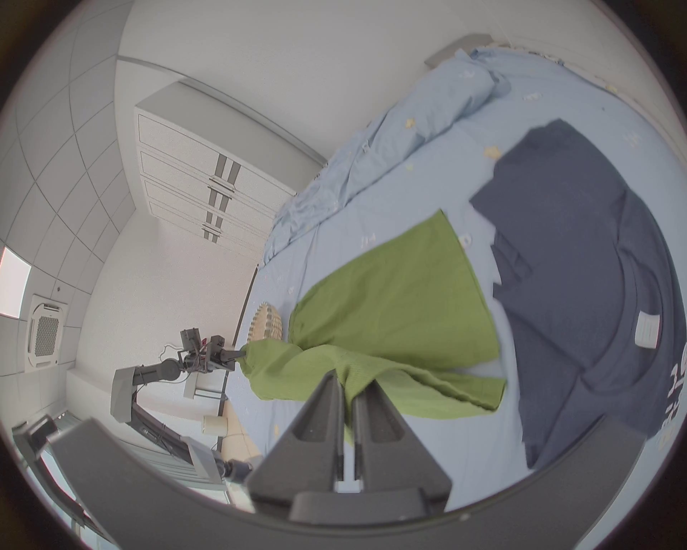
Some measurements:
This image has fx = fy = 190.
Point (274, 303) or point (209, 304): which one is nearer the camera? -> point (274, 303)
what is distance of point (314, 211) to the camera
(in cm) -> 76.9
Tell me the distance from the viewpoint to point (466, 179). (in cm) -> 28.6
What depth does the camera see point (388, 281) at (cm)? -> 34.4
Estimate the camera's range to point (226, 333). (in cm) -> 287.7
What's the z-distance of point (205, 404) from the camera (cm)? -> 242.2
